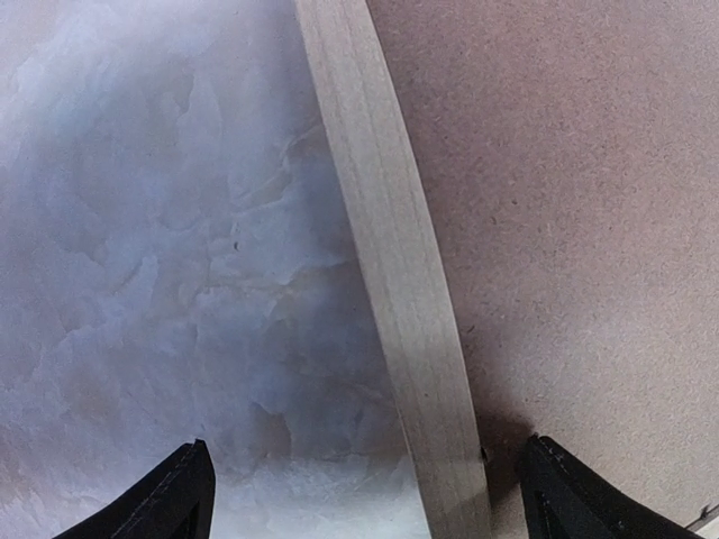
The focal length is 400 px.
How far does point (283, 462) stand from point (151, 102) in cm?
12.6

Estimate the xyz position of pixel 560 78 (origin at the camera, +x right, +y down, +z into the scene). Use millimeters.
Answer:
(54, -52, 90)

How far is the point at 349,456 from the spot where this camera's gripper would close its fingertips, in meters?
0.025

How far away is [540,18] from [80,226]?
0.161m

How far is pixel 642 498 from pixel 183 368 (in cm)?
16.4

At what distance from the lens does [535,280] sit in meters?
0.094

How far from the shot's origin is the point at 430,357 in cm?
9.0

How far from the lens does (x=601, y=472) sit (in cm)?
9.8

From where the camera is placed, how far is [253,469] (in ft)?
0.389

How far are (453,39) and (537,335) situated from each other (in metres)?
0.080

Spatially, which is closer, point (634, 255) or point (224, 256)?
point (634, 255)

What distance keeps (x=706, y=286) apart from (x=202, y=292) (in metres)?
0.160

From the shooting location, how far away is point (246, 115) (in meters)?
0.111

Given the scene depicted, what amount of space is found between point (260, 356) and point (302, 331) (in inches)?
0.62

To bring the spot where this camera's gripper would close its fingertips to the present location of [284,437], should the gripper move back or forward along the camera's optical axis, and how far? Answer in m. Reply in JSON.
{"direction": "forward", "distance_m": 0.023}

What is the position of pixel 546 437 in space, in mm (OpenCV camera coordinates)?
(48, 43, 88)

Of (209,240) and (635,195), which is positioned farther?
(209,240)

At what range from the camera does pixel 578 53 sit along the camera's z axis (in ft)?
0.292

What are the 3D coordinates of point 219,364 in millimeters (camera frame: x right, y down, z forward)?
(-44, 29, 116)

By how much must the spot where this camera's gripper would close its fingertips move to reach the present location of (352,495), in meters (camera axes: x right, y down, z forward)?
(-0.004, 0.025, 0.024)

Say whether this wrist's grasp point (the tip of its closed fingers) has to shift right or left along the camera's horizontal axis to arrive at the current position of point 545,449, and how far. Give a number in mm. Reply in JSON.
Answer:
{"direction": "right", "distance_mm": 43}

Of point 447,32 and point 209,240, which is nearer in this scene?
point 447,32

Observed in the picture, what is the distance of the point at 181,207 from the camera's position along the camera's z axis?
0.372ft

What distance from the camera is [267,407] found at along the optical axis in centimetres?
11.7

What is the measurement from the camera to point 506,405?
97 millimetres
